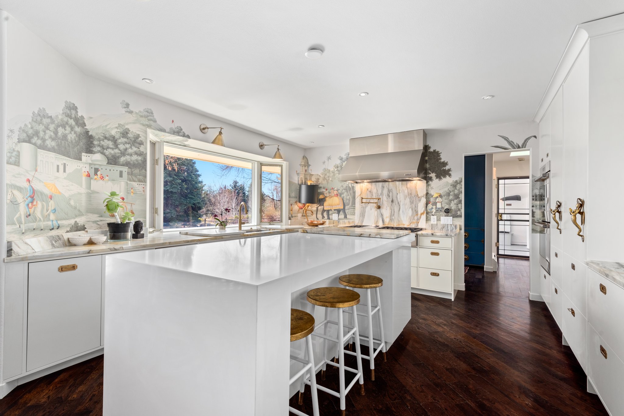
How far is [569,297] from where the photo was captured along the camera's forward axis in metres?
2.22

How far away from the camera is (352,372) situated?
1939 mm

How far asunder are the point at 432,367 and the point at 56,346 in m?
2.69

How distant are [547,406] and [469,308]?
5.66ft

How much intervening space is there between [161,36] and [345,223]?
409 cm

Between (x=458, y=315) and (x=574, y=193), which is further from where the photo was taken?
(x=458, y=315)

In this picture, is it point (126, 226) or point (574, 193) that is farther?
point (126, 226)

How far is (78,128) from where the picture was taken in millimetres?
2531

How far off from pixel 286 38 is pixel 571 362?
3.24 meters

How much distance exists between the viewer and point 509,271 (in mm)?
5344

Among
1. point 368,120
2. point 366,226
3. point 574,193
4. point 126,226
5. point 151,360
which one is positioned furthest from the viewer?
point 366,226

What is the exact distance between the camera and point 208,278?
102 centimetres

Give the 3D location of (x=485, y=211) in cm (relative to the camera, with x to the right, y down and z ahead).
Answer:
(336, 7, 552)

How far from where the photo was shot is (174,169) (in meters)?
3.59

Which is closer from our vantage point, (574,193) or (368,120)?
(574,193)

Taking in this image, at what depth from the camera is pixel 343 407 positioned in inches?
62.6

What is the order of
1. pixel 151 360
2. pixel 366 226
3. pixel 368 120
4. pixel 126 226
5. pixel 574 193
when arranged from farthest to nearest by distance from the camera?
pixel 366 226 > pixel 368 120 > pixel 126 226 > pixel 574 193 > pixel 151 360

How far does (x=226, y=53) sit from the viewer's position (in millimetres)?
2234

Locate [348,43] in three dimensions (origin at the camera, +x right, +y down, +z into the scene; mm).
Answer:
(269, -1207, 2078)

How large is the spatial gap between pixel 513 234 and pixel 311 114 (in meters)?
6.15

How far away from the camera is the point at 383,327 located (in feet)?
7.48

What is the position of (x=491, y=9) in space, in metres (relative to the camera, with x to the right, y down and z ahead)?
(1.09, -1.20, 1.71)

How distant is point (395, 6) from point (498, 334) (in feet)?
9.39
